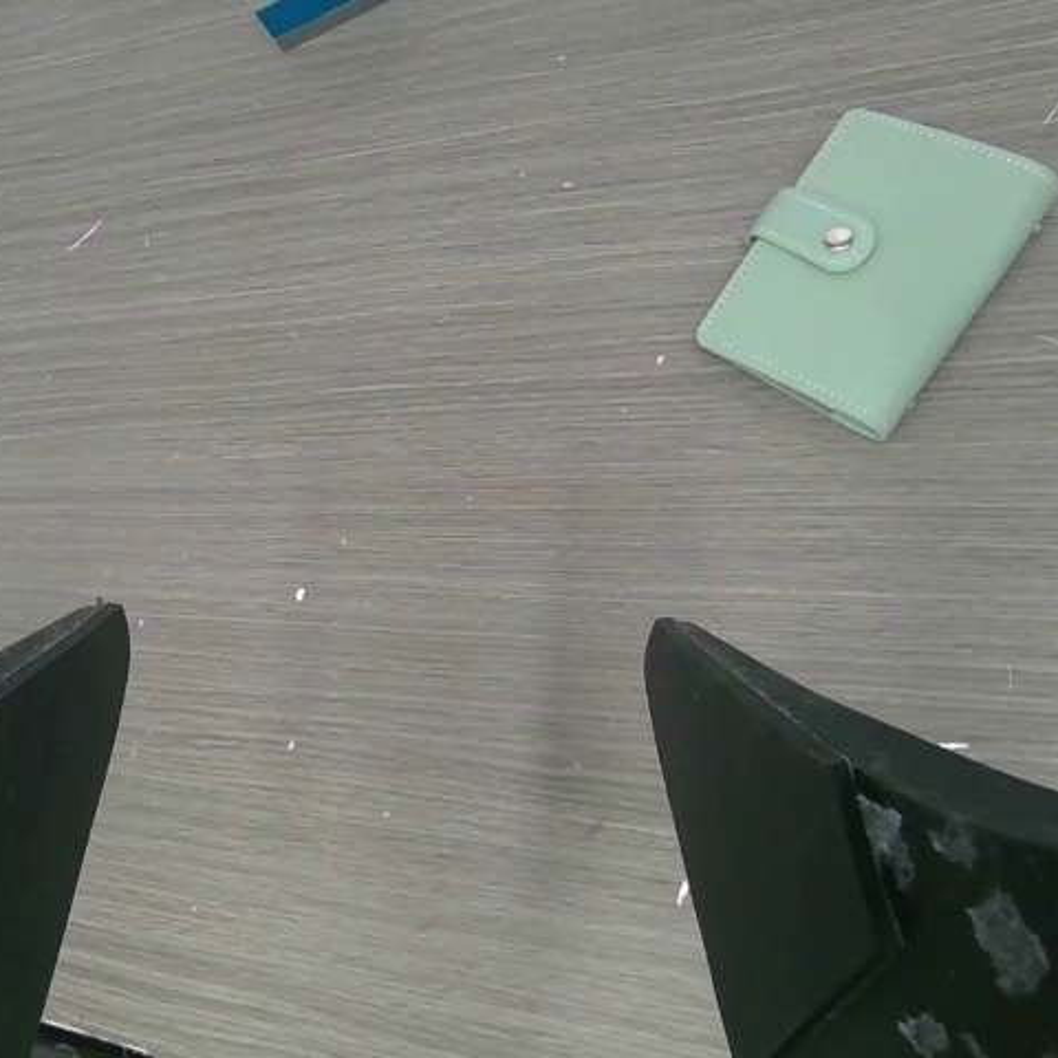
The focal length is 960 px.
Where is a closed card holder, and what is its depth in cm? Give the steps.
Pixel: (878, 270)
Opposite edges: (779, 390), (960, 135)
Apparent span = √((960 − 779)² + (390 − 135)²) = 313 px
True span ≈ 10.8 cm
Depth = focal length × true span / apparent span = 960 × 10.8 / 313 = 33.1 cm
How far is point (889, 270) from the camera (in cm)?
33.0
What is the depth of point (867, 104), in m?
0.362
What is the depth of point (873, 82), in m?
0.363
